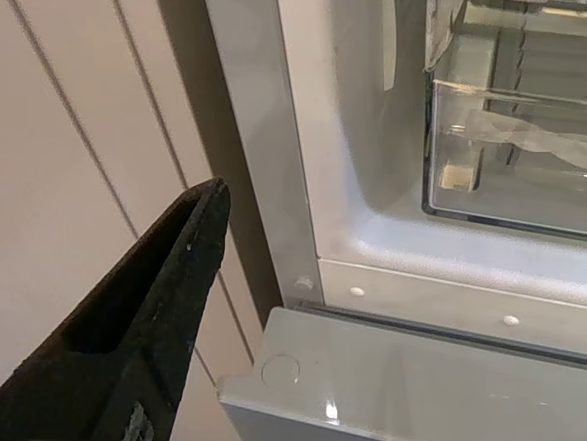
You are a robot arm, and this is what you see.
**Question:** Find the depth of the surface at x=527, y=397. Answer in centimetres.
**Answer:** 25.1 centimetres.

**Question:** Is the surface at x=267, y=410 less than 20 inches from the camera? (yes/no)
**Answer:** Yes.

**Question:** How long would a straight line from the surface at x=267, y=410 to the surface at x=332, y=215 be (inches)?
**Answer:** 4.2 inches.

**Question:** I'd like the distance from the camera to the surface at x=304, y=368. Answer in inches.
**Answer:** 11.3 inches.

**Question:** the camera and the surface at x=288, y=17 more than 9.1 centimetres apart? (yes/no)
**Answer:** Yes.

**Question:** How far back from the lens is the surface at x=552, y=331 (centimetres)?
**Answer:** 25.5 centimetres.

